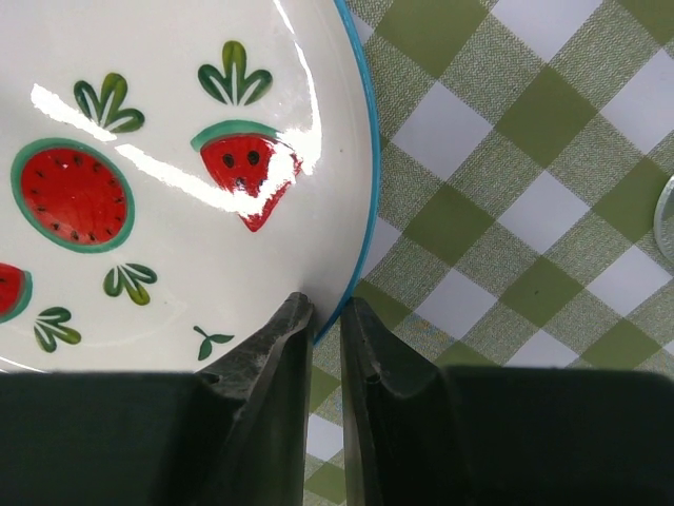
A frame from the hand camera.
Farther one, pixel (248, 332) or pixel (610, 43)?
pixel (248, 332)

what is distance between pixel (313, 124) and pixel (330, 226)
Use cm. Leave out the unit.
3.4

how far pixel (657, 290) from pixel (83, 215)
Use cm. Leave out the unit.
21.6

Please estimate how far pixel (248, 332) lies from pixel (266, 218). Use cm. Leave out the unit.
4.8

Is pixel (313, 124) farther from the camera than pixel (657, 290)?
no

Camera distance of pixel (266, 218) in cm? Leave out the unit.
14.2

Depth of pixel (83, 215) from the viewer in cm? Leave out the unit.
14.2

